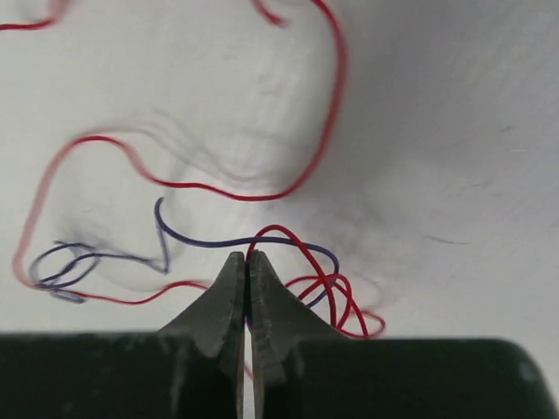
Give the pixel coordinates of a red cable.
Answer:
(331, 124)

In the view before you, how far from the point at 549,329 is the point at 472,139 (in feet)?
0.305

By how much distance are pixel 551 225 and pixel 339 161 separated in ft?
0.233

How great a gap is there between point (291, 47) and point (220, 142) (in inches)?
1.76

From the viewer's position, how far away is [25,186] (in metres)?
0.197

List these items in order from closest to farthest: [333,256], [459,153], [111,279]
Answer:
[459,153] < [333,256] < [111,279]

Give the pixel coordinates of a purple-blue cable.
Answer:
[229, 242]

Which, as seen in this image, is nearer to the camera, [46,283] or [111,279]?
[111,279]

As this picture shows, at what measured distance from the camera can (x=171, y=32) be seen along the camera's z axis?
0.127 m

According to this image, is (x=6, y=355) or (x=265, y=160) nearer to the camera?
(x=6, y=355)

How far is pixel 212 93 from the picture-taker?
0.137 m

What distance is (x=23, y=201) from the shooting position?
20.6 centimetres

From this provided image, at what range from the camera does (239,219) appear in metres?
0.171

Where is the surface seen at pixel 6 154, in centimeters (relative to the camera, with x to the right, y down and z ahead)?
(-13.4, -2.7, 18.6)

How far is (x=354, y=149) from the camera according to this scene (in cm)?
13.6

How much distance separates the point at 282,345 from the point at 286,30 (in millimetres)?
90

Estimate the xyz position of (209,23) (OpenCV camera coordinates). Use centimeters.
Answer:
(-2.2, -5.7, 12.2)

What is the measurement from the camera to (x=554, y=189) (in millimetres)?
128

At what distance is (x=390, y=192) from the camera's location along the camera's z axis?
14.4cm
